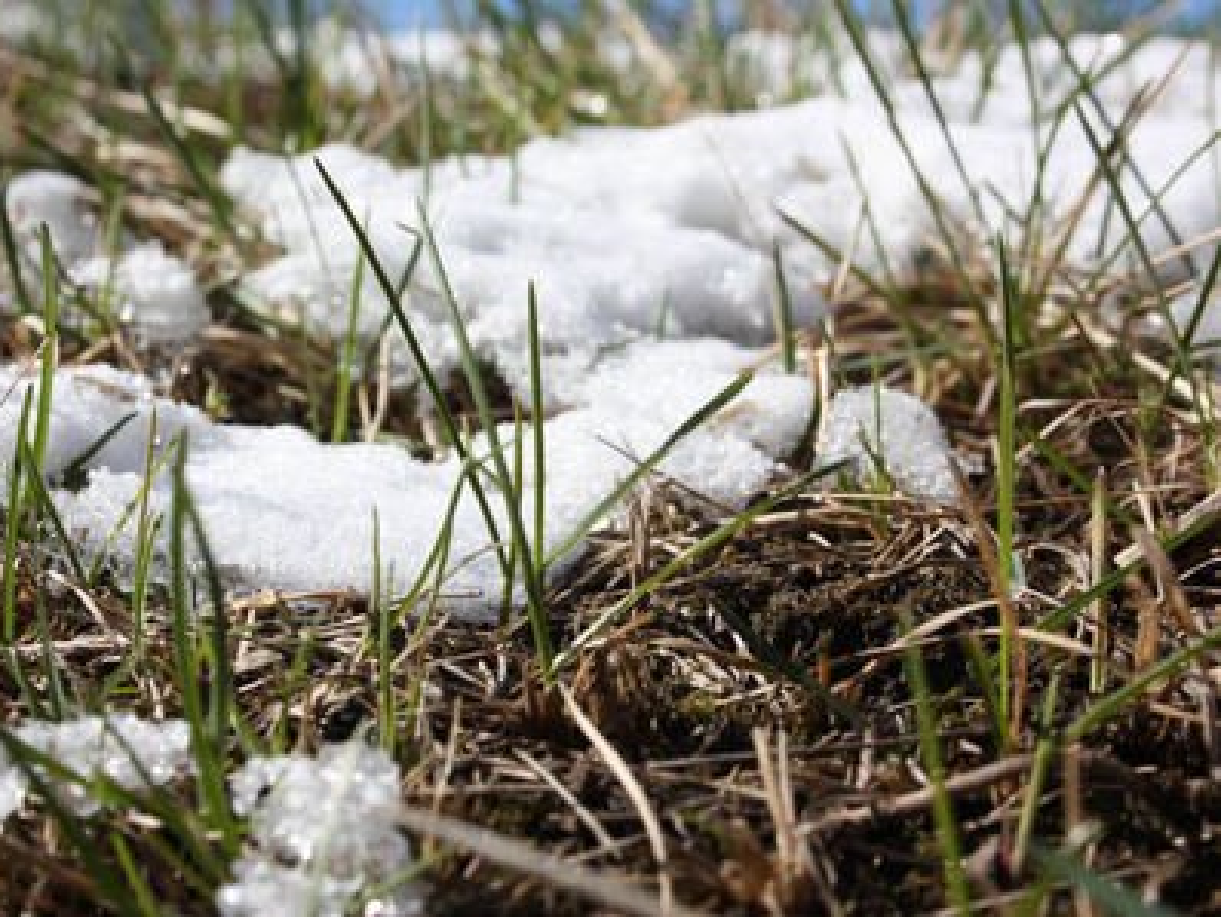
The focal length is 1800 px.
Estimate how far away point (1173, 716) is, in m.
0.282
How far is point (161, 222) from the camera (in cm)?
47.1
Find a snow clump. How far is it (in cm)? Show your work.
Location: (99, 271)
Edges: (10, 185), (197, 332)
Apparent size = sqrt((197 - 10)**2 + (332 - 185)**2) = 238 px
Actual size ~ 5.5 cm
Depth = focal length * actual size / apparent size = 1800 * 5.5 / 238 = 41.6 cm
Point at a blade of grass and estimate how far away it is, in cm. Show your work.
Location: (685, 562)
Edges: (550, 670), (845, 461)
Apparent size = sqrt((845 - 550)**2 + (670 - 461)**2) = 362 px
Actual size ~ 6.0 cm
Depth = focal length * actual size / apparent size = 1800 * 6.0 / 362 = 29.8 cm
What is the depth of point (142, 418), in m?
0.369
